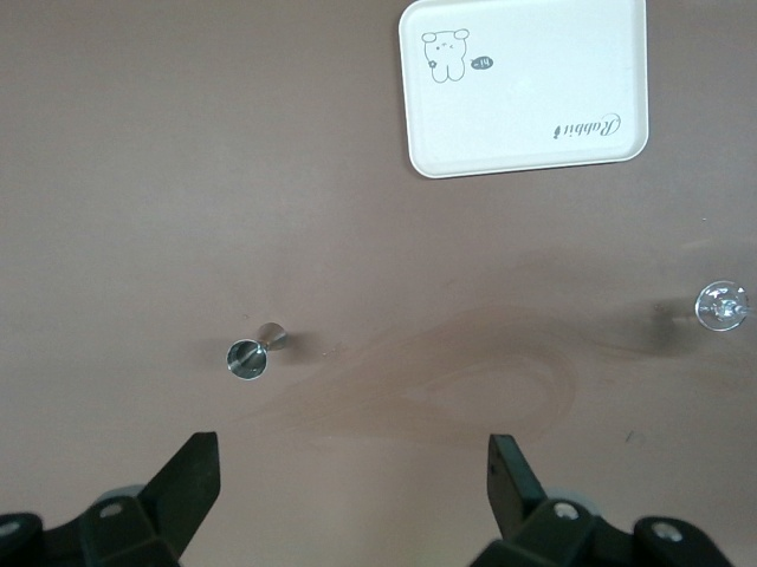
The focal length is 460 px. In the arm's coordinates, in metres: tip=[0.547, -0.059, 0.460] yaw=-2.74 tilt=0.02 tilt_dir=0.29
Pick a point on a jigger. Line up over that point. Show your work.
Jigger: at (245, 357)
Spot straight below the gripper: (383, 304)
Offset right in the picture: about -0.158 m
Offset up in the picture: about -0.046 m
Picture right, in the arm's axes = (cos(yaw), sin(yaw)) = (cos(-2.74), sin(-2.74)) = (-0.920, -0.391)
Picture up, in the arm's axes = (-sin(yaw), cos(yaw)) = (0.391, -0.920)
Move = offset right * picture right + offset up * picture up = -0.158 * (-0.920, -0.391) + (-0.046) * (0.391, -0.920) = (0.127, 0.104) m
Target = tip + move = (0.547, -0.059) + (0.127, 0.104) = (0.674, 0.045) m
Length of the move = sqrt(0.127^2 + 0.104^2) = 0.164 m
Lined up before the move (within 0.02 m)? 0.164 >= 0.02, so no
